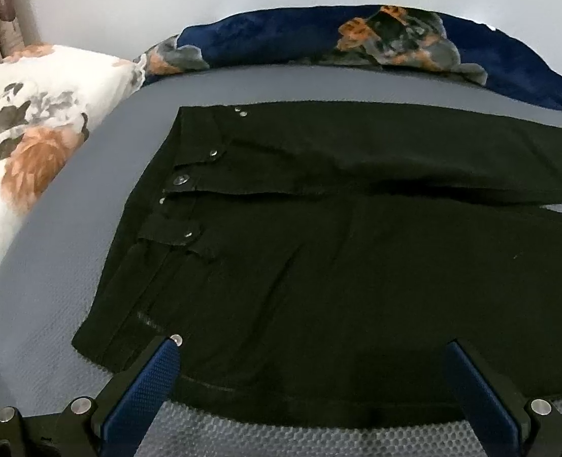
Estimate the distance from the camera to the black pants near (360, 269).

23.7 cm

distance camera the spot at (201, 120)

39.2 cm

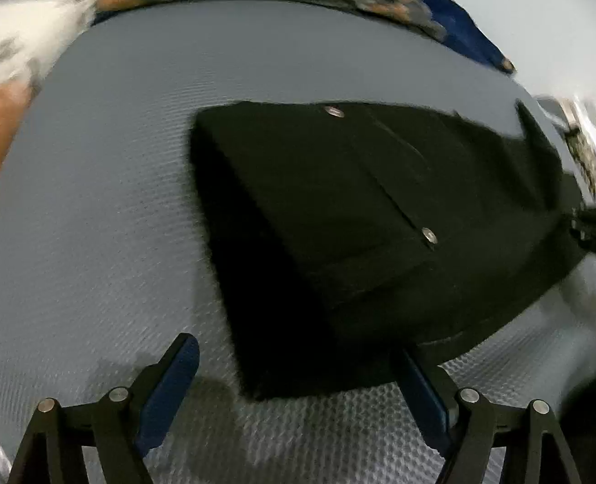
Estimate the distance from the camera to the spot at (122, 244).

16.6 cm

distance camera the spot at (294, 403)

15.0 cm

